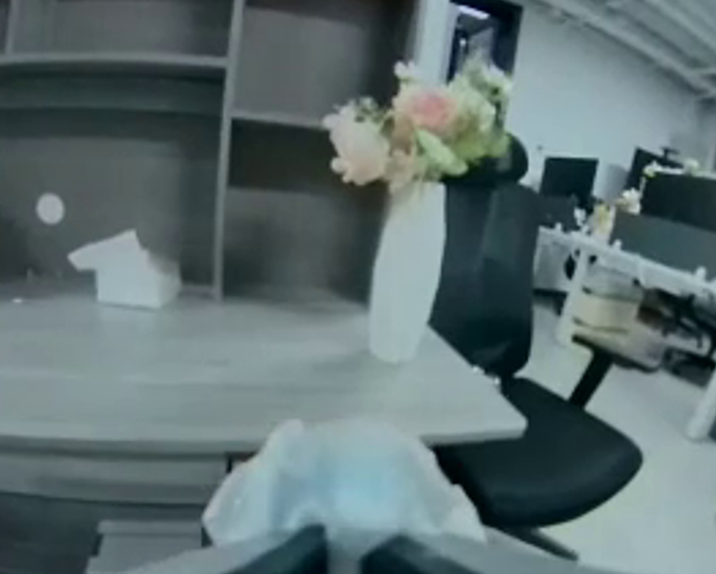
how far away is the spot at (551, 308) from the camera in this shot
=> about 353.6 cm
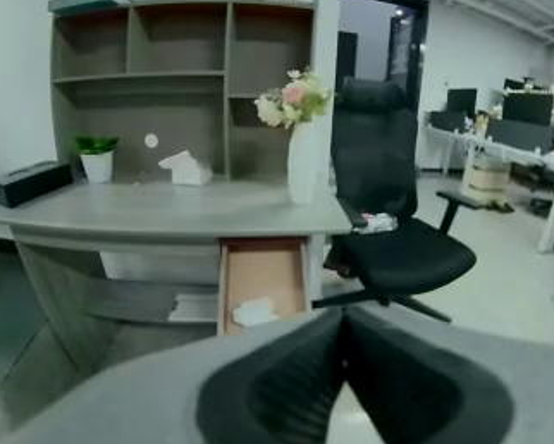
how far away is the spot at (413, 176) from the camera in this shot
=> about 113.8 cm
